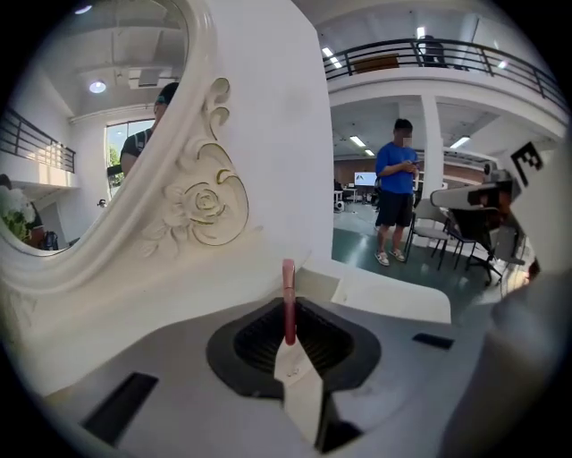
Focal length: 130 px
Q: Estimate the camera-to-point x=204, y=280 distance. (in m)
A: 0.171
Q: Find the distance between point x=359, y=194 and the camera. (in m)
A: 4.546
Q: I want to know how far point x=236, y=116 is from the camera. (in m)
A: 0.237
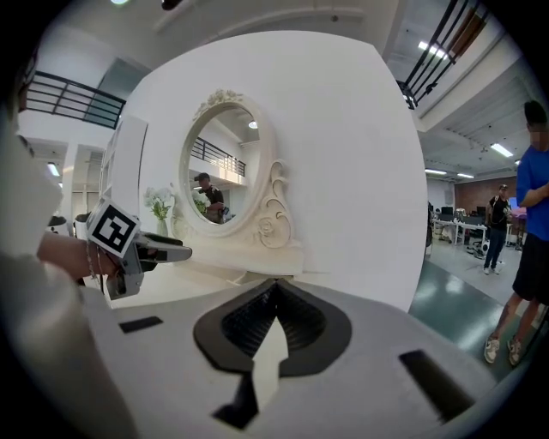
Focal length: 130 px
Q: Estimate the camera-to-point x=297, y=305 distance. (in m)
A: 0.077
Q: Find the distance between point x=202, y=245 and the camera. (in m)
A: 0.554
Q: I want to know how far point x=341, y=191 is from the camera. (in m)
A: 0.433
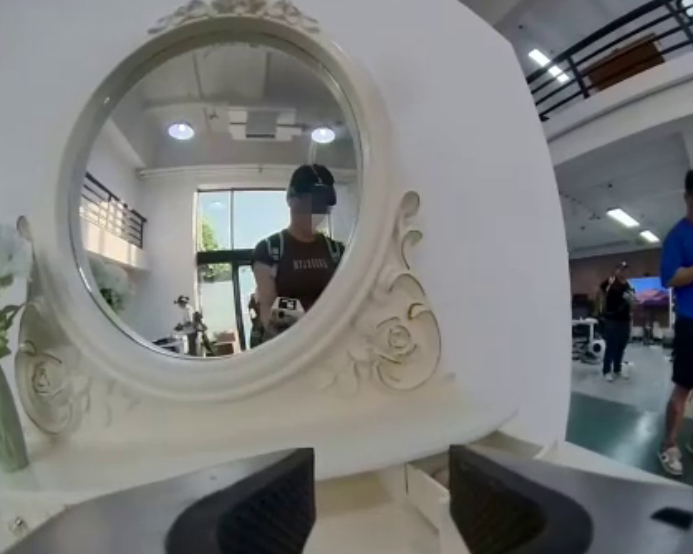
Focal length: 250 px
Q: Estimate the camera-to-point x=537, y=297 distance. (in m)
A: 0.529
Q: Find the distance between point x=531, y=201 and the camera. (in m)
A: 0.572
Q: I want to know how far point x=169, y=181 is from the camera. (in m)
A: 0.333
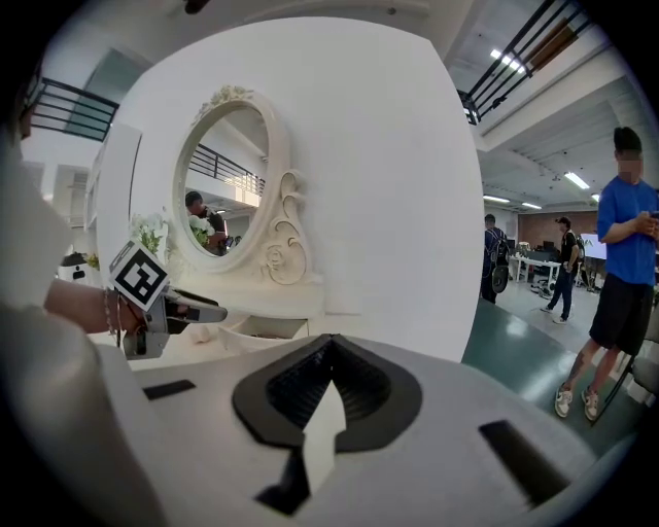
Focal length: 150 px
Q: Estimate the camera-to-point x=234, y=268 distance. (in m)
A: 0.436
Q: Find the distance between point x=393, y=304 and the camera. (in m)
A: 0.447
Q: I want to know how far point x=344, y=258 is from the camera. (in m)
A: 0.442
